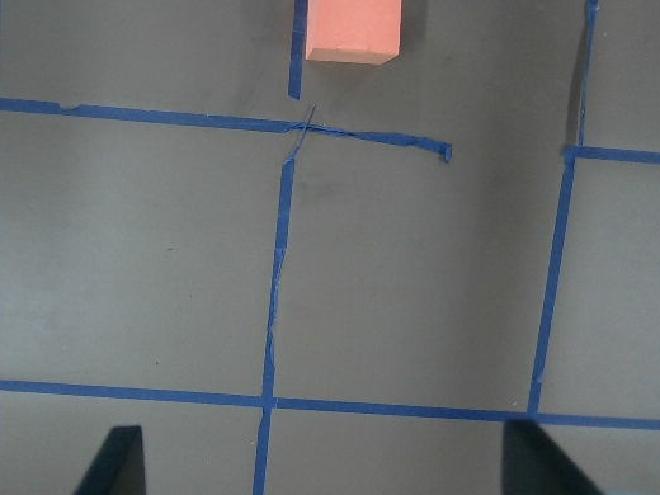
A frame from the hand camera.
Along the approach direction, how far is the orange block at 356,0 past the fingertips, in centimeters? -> 27.8 centimeters
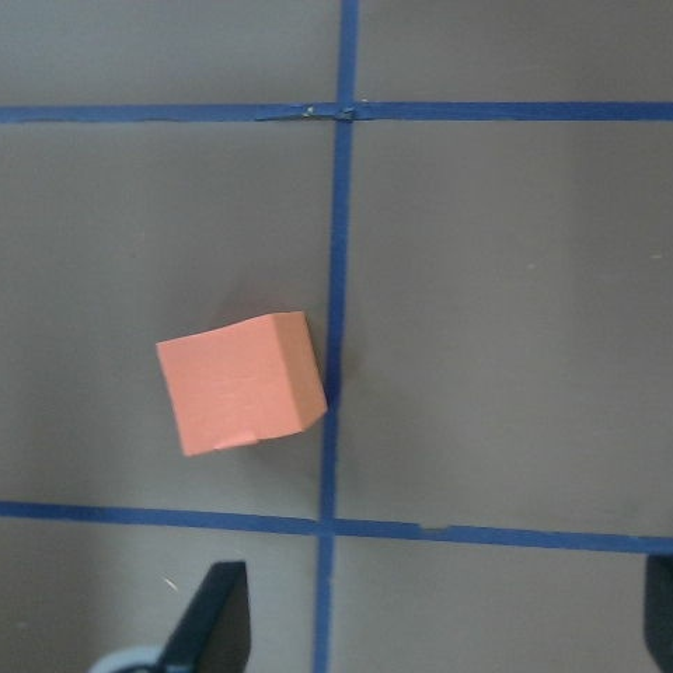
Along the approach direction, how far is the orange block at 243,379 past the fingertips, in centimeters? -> 15.9 centimeters
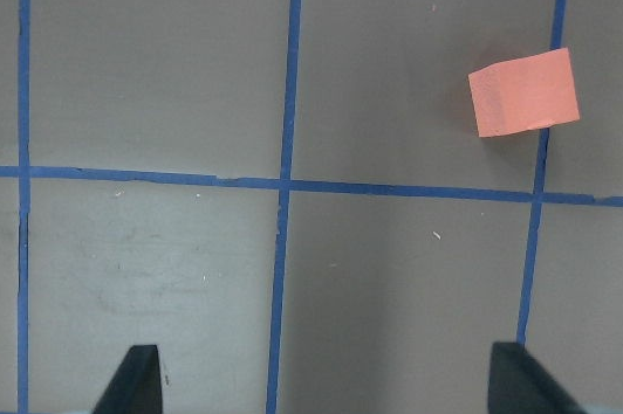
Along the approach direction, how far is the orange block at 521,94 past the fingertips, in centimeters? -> 31.6 centimeters
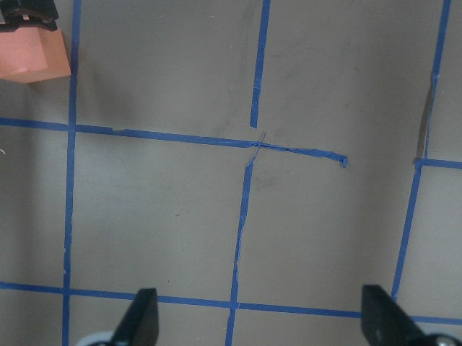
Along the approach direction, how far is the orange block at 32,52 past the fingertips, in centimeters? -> 23.7 centimeters
